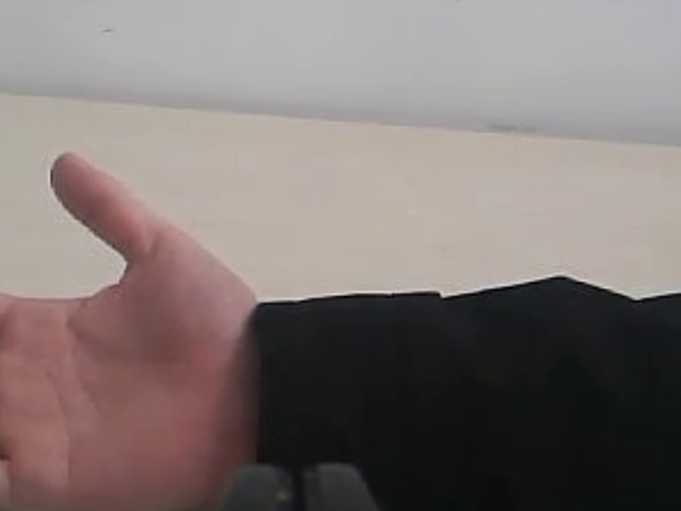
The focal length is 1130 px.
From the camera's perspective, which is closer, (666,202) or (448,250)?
(448,250)

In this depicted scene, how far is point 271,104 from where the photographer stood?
0.704 m

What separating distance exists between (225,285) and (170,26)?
0.357 meters

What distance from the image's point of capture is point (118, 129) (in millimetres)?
650

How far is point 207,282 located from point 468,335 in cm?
8.2

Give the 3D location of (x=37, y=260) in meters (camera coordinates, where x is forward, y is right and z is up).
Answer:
(0.526, -0.142, -0.002)

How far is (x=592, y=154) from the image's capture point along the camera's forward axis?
67.7 cm

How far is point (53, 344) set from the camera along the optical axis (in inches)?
14.35

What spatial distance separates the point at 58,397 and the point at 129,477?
3.5 centimetres

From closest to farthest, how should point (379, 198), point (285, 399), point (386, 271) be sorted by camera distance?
1. point (285, 399)
2. point (386, 271)
3. point (379, 198)

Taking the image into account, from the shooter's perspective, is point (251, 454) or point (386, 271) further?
point (386, 271)

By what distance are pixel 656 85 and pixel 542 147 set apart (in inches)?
3.31

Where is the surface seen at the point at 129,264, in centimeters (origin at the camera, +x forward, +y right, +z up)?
(35.9, -6.8, -0.3)

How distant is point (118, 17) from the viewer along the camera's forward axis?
67.2cm

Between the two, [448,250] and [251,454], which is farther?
[448,250]

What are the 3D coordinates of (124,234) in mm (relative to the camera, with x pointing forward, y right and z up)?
(355, -68, 7)

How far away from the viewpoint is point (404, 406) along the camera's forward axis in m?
0.327

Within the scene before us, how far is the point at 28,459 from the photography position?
34.5cm

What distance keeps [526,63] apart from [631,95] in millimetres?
69

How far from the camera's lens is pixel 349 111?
2.318ft

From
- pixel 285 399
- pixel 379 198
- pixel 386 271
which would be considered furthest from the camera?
pixel 379 198

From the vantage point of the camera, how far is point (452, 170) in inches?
25.31

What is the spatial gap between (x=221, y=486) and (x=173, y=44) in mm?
391
